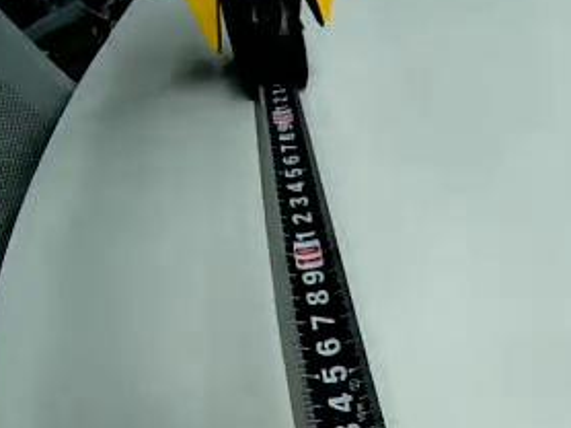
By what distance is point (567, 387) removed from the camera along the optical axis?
4.87 inches

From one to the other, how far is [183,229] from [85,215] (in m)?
0.07

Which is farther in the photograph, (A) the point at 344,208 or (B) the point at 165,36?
(B) the point at 165,36

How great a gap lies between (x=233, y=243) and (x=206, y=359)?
2.17 inches

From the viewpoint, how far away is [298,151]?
8.61 inches

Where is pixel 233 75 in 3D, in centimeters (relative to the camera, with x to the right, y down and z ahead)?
(-4.0, -10.1, 30.5)

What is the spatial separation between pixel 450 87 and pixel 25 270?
276 mm

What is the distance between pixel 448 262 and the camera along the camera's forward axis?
16.9 cm

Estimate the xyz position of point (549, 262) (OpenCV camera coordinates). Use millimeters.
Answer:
(113, 18, 162)

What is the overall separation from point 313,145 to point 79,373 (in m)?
0.16

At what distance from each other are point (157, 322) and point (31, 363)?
0.07 m

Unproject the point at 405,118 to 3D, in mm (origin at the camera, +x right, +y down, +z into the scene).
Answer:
(67, -57, 241)

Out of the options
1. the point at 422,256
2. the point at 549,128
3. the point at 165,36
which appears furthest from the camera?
the point at 165,36

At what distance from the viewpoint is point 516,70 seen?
27.5 centimetres

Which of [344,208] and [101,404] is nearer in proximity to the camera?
[101,404]

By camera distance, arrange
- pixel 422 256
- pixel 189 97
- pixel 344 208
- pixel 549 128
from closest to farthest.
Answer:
pixel 422 256
pixel 344 208
pixel 549 128
pixel 189 97

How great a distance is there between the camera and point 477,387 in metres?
0.13

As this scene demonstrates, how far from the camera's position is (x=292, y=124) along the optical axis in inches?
9.27

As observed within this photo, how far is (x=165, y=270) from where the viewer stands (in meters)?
0.19

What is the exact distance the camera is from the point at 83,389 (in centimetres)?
15.6

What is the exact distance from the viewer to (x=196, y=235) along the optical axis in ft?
0.66

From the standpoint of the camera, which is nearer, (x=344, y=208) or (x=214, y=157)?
(x=344, y=208)

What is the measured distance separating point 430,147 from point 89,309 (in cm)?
18.7
